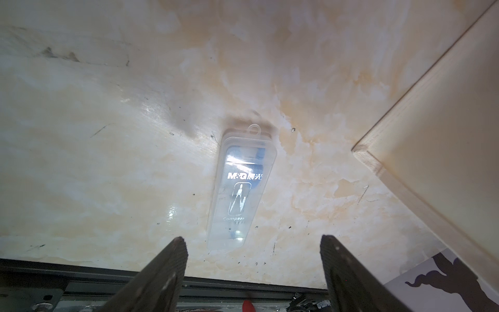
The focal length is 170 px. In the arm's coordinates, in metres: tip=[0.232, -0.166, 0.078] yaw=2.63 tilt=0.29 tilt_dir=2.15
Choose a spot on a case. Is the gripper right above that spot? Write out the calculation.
Case: pixel (240, 186)
Where the gripper would land: (233, 179)
Error right in the image: about 0.005 m
Error up in the image: about -0.010 m
Image right, in the arm's axes = (cos(yaw), sin(yaw)) = (cos(2.63), sin(2.63)) = (-0.872, 0.490)
Image up, in the arm's axes = (-sin(yaw), cos(yaw)) = (-0.490, -0.872)
Move = error right * image right + error up * image up = 0.005 * (-0.872, 0.490) + (-0.010) * (-0.490, -0.872) = (0.001, 0.011) m
New position = tip + move = (0.232, -0.166) + (0.001, 0.011) = (0.233, -0.155) m
Distance to move = sqrt(0.001^2 + 0.011^2) = 0.011 m
Lined up (within 0.02 m)? 0.011 < 0.02, so yes
